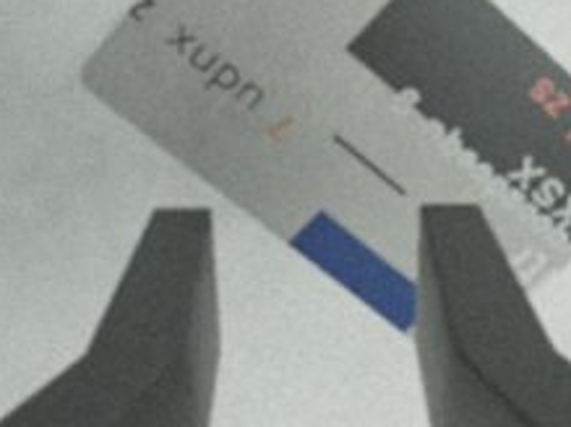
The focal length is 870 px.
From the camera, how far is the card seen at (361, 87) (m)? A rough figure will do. 0.14 m.
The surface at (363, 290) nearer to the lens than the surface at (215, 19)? No
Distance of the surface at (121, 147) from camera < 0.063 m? No
